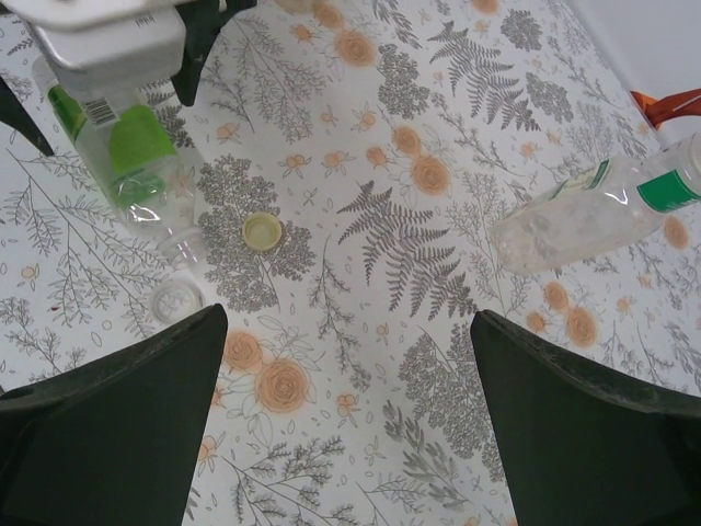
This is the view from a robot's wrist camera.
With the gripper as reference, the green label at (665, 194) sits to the right.
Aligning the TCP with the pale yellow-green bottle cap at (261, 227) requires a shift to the left.
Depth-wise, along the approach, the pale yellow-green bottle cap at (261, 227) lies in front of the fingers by 0.17 m.
